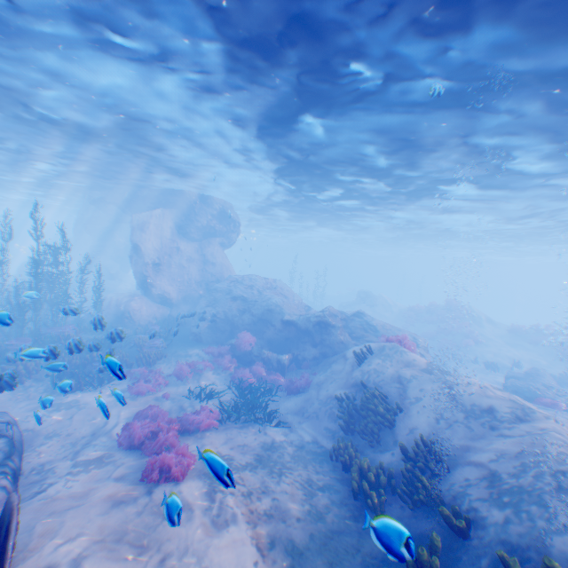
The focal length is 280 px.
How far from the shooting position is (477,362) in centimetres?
2422

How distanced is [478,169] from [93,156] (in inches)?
934

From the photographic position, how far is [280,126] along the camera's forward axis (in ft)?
41.8

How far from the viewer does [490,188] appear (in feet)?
60.0

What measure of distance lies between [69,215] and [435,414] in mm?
64795

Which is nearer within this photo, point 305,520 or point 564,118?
point 305,520

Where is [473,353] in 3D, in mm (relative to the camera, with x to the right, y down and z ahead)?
(17045, 6267, 25547)

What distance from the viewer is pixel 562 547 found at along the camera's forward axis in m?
4.46

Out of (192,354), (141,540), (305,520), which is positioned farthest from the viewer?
(192,354)

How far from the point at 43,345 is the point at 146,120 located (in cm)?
1300

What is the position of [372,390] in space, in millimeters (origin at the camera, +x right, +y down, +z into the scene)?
(3632, 4398, 11680)

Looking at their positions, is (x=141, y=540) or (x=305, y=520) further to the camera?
(x=305, y=520)

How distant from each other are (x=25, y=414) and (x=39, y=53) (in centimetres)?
1278

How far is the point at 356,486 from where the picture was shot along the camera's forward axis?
282 inches

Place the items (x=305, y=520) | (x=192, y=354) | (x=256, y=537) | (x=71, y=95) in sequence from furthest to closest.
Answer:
(x=192, y=354) > (x=71, y=95) > (x=305, y=520) > (x=256, y=537)

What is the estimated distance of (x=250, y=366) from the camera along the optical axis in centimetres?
1611

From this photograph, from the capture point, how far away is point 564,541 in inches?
177

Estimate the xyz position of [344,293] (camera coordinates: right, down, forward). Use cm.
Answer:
(1122, 172, 5241)

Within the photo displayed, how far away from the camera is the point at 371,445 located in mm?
9492

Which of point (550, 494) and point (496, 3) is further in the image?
point (496, 3)

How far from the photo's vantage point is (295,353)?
17031 millimetres

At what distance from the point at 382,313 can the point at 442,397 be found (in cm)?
2557

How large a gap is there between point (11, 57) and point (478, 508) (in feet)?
60.3
